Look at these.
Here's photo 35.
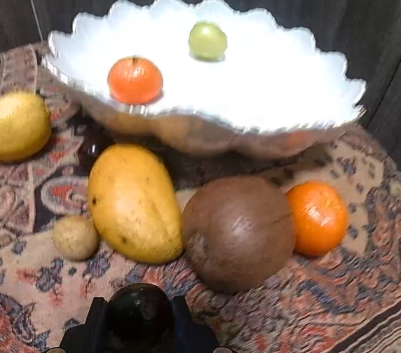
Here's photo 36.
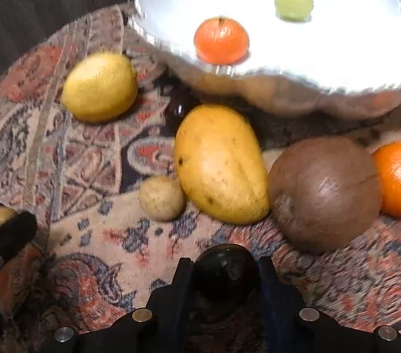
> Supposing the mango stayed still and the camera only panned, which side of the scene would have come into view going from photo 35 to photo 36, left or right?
left
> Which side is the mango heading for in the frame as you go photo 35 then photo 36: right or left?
right
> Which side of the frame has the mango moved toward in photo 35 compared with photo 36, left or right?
left
